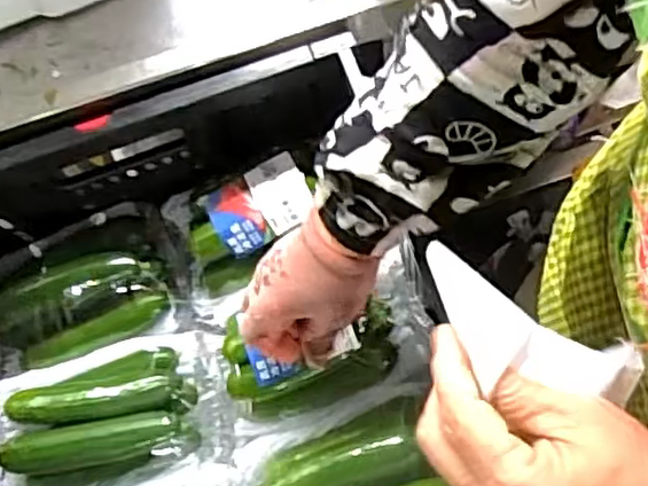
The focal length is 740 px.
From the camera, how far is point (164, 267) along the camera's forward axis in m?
0.62

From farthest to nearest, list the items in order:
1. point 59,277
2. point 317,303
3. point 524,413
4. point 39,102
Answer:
point 59,277 > point 39,102 > point 317,303 > point 524,413

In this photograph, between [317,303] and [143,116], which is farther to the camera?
[143,116]

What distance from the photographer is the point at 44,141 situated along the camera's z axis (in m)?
0.54

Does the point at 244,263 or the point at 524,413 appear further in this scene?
the point at 244,263

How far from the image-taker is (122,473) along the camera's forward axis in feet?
1.87

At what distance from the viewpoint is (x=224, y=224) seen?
0.59m

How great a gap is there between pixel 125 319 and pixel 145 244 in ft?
0.21

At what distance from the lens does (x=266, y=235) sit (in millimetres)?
587

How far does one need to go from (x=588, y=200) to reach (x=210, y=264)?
11.91 inches

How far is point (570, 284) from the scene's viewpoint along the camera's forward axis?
0.56 meters

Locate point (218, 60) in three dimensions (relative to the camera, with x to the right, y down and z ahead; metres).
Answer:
(-0.076, -0.133, 0.537)

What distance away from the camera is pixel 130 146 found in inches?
22.60

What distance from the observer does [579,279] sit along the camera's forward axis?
0.55m

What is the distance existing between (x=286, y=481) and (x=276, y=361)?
85mm

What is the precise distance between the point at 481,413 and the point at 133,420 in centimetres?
33.0

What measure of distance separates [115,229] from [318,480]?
0.27 metres

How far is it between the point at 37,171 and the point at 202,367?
0.654ft

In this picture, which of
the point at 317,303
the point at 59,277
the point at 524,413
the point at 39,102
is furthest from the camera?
the point at 59,277

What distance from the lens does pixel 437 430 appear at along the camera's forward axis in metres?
0.32

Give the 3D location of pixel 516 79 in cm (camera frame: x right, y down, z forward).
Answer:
(10.0, -8.5, 37.5)

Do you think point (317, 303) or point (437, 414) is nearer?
point (437, 414)

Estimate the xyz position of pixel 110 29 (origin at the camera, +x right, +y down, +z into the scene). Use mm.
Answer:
(-160, -161, 561)
